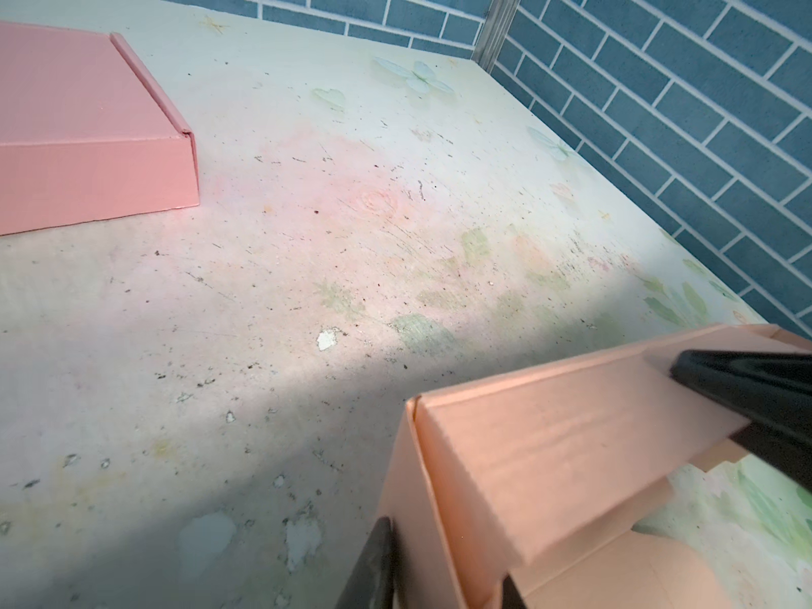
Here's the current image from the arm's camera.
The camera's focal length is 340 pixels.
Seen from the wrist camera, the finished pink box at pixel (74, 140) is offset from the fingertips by 16 cm to the left.
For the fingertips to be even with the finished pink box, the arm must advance 12 cm.
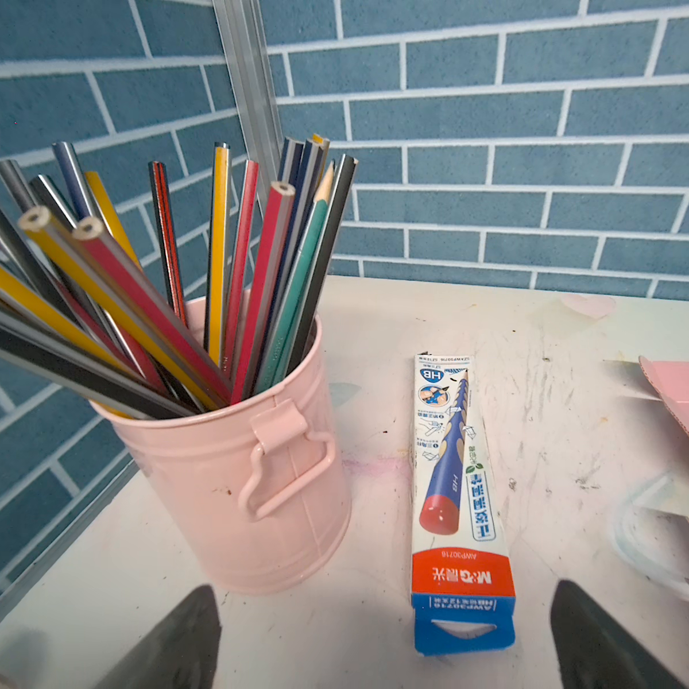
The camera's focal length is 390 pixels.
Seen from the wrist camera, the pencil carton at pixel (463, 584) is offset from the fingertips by 4 cm to the right.
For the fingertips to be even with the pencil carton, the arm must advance 6 cm.
